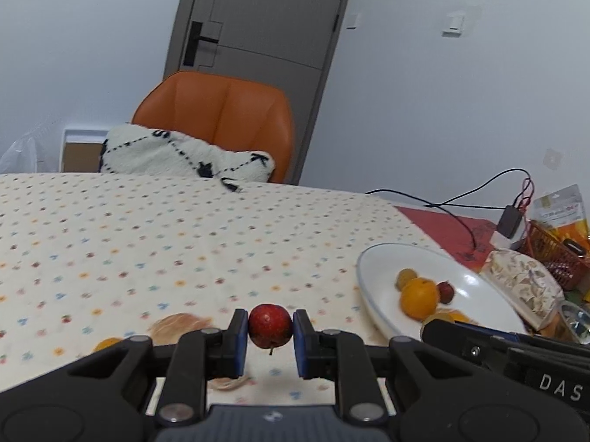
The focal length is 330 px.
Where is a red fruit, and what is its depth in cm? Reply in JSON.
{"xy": [269, 320], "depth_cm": 14.0}
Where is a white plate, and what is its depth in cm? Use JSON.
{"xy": [381, 262], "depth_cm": 33.5}
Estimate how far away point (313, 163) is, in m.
1.799
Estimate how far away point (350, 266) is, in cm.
37.1
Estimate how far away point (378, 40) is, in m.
1.252
